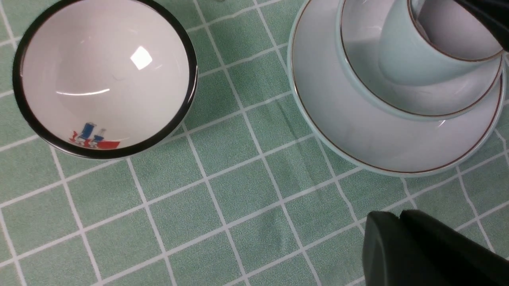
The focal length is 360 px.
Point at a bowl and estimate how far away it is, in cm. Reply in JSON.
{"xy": [105, 68], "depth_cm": 26.3}
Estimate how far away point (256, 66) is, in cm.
29.8
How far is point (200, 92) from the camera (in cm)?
28.9
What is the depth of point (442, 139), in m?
0.295
